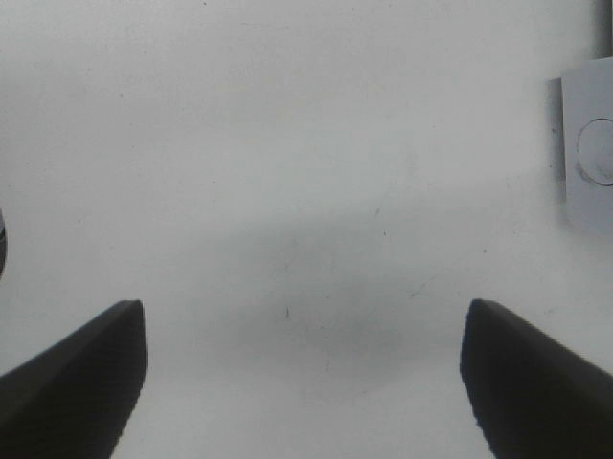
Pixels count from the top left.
1. How do I reposition the tool tip sideways and up or down so it's aimed at the small round button?
right: 159 millimetres and up: 13 millimetres
2. Teleop check — nudging the hand 60 millimetres forward, would it still be short of the small round button? Return a boolean.
true
